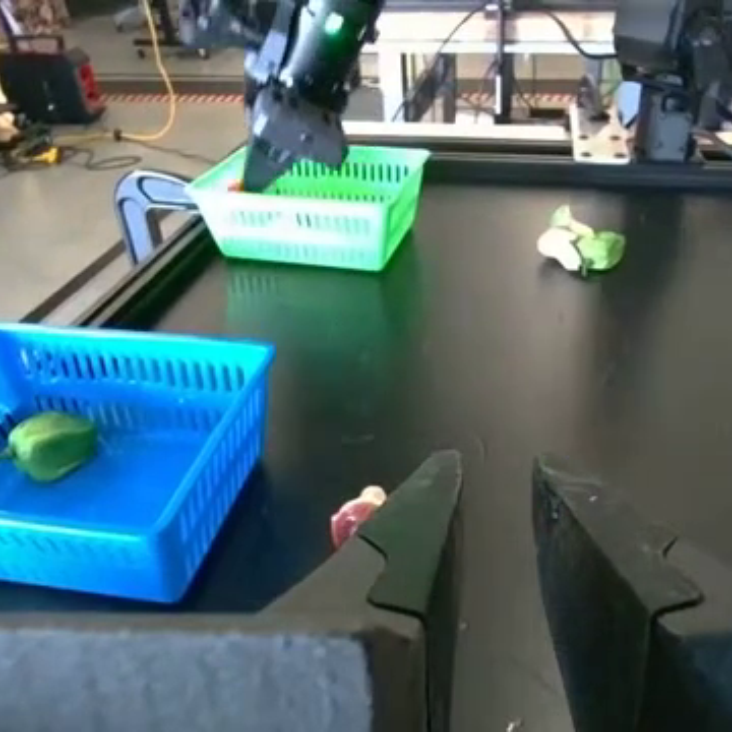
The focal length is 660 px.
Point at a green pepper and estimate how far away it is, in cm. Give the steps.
Location: (53, 438)
Edge pixels: (38, 415), (38, 480)
Span in pixels = 480 − 415 = 65 px
Real span ≈ 2.9 cm
Depth = focal length × real span ÷ span in pixels = 660 × 2.9 ÷ 65 = 29.4 cm
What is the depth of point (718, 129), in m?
0.59
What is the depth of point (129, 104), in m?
4.16
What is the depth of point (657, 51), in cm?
52.2
